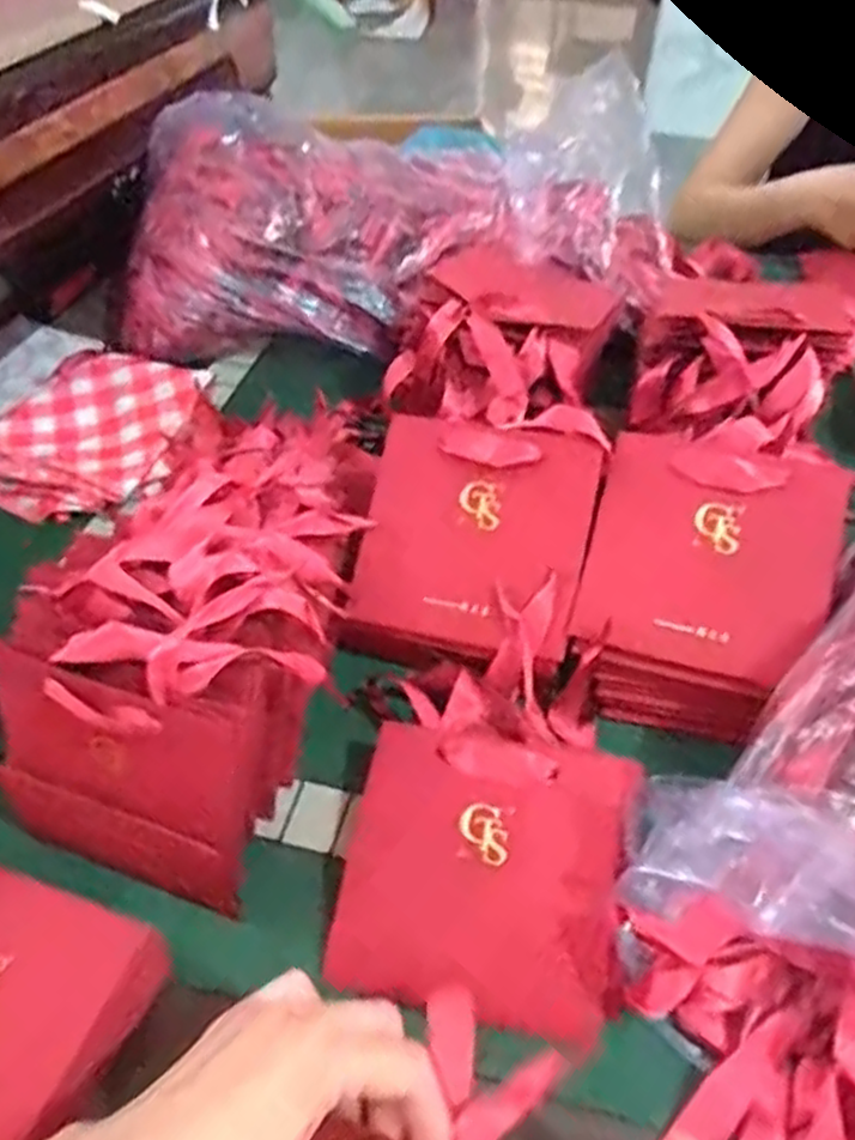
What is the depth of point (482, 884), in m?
0.441
